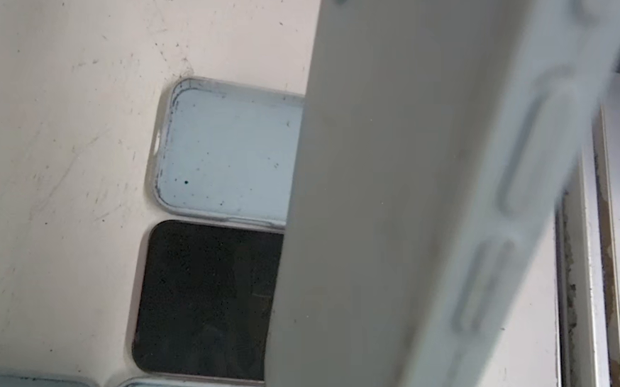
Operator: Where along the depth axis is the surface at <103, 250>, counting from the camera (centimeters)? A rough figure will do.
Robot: 23
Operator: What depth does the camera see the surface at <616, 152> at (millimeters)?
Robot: 327
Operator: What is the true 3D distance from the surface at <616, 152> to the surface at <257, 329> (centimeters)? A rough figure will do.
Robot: 26
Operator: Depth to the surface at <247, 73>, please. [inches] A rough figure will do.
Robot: 11
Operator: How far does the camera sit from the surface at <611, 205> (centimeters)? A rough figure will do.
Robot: 31
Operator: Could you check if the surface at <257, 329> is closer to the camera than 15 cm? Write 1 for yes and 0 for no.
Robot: 0
